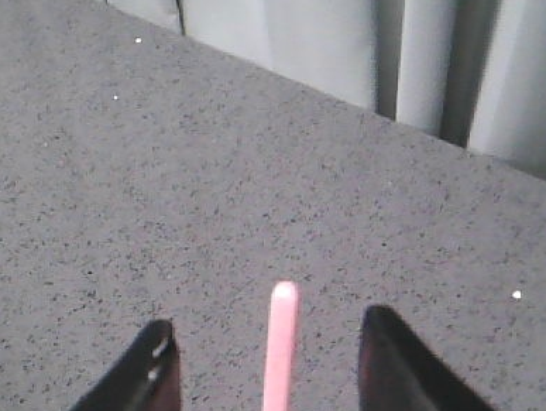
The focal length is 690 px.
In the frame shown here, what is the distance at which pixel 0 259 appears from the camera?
0.445 m

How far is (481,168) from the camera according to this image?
0.494m

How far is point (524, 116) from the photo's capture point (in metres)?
0.487

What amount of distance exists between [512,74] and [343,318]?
0.200 metres

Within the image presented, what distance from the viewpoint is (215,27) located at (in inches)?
23.46

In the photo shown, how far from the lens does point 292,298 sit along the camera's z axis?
18.1 cm

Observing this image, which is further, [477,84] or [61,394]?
[477,84]

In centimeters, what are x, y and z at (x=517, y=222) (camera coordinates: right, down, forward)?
(15.9, 1.1, 45.9)

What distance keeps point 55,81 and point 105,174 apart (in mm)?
129

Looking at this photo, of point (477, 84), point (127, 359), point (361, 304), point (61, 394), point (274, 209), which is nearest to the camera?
point (127, 359)

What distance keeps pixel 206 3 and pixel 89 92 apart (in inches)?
4.91

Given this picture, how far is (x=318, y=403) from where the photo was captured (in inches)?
14.72

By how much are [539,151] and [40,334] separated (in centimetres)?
36.3

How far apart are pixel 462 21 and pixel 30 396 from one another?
36.2cm

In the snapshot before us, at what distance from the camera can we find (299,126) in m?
0.529

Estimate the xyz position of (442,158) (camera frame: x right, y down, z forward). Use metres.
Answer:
(0.122, -0.034, 0.501)

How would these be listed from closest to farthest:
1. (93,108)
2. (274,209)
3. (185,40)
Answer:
(274,209), (93,108), (185,40)

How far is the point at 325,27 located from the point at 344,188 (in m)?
0.123

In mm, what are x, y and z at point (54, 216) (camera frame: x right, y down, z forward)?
(-148, 8, 470)

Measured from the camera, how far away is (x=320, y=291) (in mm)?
424

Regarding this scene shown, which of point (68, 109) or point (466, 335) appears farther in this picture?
point (68, 109)

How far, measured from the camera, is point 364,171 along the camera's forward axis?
0.494m

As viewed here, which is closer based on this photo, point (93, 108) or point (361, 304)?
point (361, 304)
